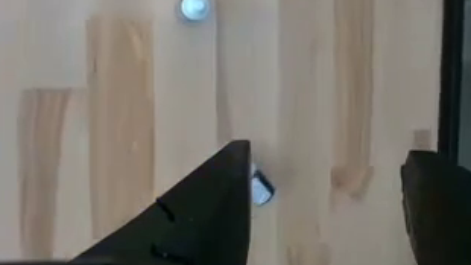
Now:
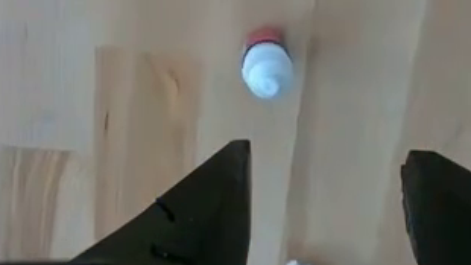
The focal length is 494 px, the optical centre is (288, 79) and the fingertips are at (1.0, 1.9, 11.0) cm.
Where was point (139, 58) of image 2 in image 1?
[113, 22]
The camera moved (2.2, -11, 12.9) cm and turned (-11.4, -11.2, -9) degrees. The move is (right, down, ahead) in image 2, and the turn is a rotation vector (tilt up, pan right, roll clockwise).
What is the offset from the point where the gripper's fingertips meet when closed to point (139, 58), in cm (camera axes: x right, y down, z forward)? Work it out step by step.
In image 1: (113, 22)
Lens distortion: small
With the camera's turn undone = (113, 22) rotated by (11.4, 11.2, 9) degrees = (229, -96)
Parallax in y = -96 - 58 = -154 px
Pixels from centre = -96 - 79 = -175 px
Depth = (focal length * move down - pixels from centre * move ahead) / parallax = (494 * (-11) - (-175) * 12.9) / (-154) = (-5434 - (-2257.5)) / (-154) = -3176.5 / (-154) = 20.6 cm
Right of the camera = (x - centre x) * depth / focal length = (139 - 288) * 20.6 / 494 = -6.2 cm
Down from the camera = (y - centre y) * depth / focal length = (58 - 79) * 20.6 / 494 = -0.9 cm
From the fingertips = (right, down, depth) - fingertips = (-6.2, -0.9, 20.6) - (1.0, 1.9, 11.0) = (-7.2, -2.8, 9.6) cm
If I closed now, would that point be between the fingertips? no
